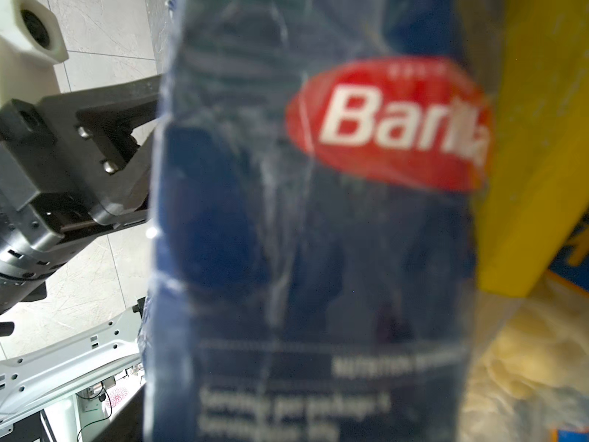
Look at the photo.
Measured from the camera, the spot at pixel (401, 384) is 3 in away.
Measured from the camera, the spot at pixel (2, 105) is 4 in away.
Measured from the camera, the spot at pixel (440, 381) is 3 in away.
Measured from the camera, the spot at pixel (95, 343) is 14 in away.
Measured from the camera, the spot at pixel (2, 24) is 4 in away.
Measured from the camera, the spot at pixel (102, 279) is 24 in away.
